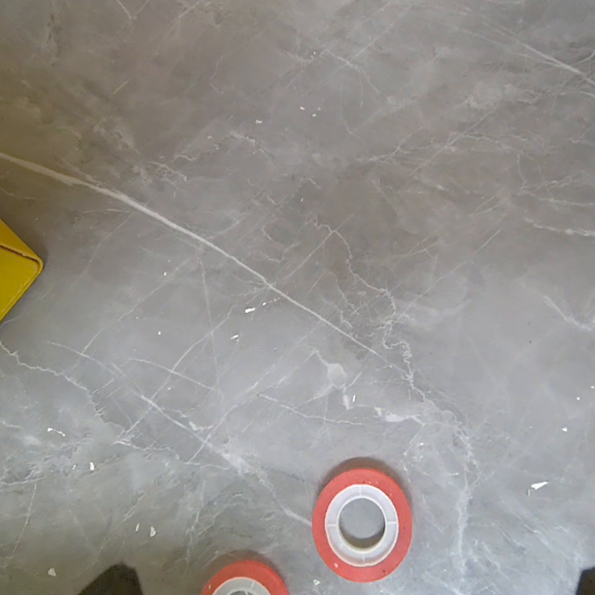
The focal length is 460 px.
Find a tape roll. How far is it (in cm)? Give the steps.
Location: (355, 560)
Opposite edges: (312, 525), (411, 525)
Size in pixels = 411 - 312 = 99 px
Actual size ≈ 5.4 cm
Depth = focal length * actual size / size in pixels = 460 * 5.4 / 99 = 25.1 cm
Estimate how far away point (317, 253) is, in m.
0.280
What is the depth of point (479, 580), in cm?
24.7
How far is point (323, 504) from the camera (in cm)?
25.7
